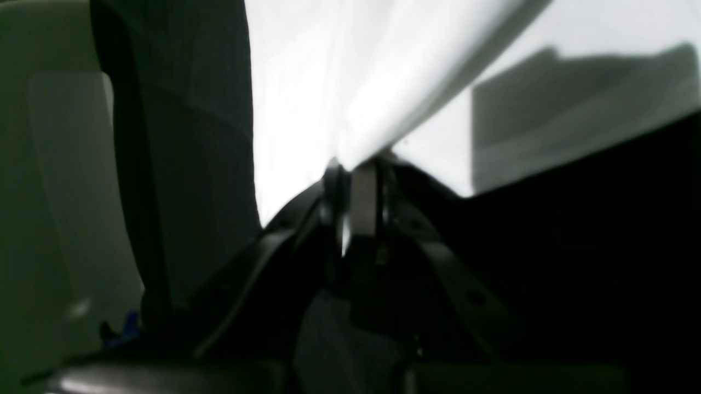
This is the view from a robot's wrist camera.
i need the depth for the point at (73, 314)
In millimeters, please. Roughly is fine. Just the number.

562

